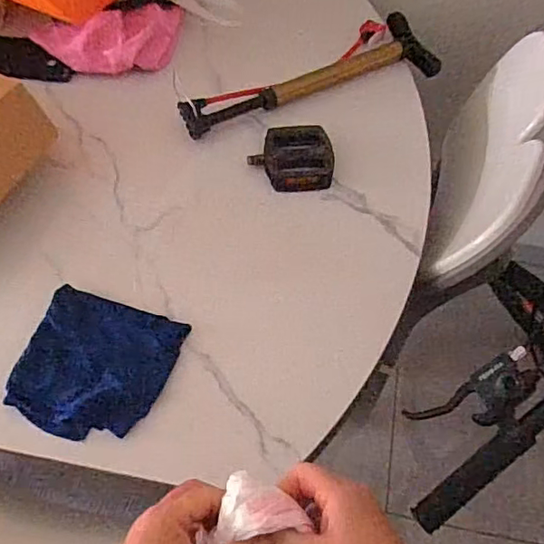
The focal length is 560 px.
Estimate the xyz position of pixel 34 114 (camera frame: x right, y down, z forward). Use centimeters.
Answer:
(-30.4, -20.2, 71.2)

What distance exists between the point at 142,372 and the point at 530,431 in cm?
41.4

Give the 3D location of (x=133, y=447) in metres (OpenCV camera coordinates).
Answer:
(-0.146, 0.185, 0.586)

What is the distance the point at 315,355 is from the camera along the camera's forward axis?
0.647 meters

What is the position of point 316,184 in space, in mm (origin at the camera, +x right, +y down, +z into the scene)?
(59, -117, 745)

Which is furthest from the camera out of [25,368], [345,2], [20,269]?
[345,2]

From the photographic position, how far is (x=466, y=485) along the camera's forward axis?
581 mm

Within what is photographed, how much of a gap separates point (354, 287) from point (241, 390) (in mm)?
188

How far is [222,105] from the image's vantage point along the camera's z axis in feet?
2.588

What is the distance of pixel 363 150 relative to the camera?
2.598 feet

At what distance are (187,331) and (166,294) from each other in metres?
0.055

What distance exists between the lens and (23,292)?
669 millimetres

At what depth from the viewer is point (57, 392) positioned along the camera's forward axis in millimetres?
589

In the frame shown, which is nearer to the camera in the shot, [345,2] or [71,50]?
[71,50]

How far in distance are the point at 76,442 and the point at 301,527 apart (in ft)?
0.996

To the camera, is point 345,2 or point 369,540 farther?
point 345,2

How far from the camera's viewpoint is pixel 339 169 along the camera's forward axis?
0.777 metres

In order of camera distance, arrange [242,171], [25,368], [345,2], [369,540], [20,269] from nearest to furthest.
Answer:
[369,540] < [25,368] < [20,269] < [242,171] < [345,2]

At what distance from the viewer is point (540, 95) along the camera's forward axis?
0.748 meters

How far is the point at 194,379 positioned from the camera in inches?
24.40

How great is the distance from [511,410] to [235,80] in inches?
27.55

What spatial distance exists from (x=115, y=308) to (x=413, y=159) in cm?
45.1

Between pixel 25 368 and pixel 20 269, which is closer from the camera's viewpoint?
pixel 25 368
